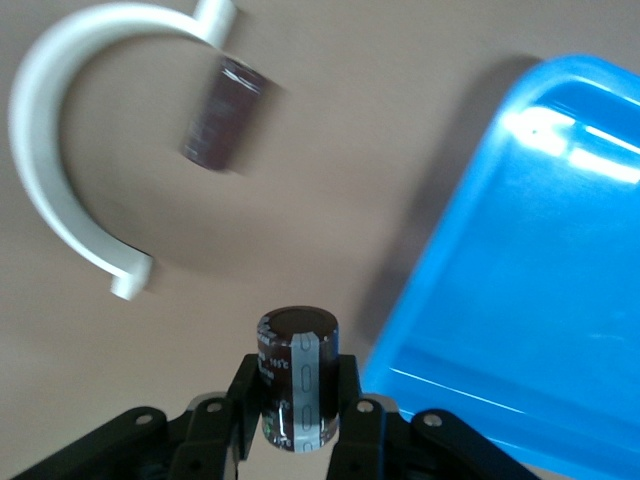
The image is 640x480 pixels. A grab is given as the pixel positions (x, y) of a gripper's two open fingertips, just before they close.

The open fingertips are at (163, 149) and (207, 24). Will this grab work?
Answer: No

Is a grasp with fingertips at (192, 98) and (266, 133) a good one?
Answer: Yes

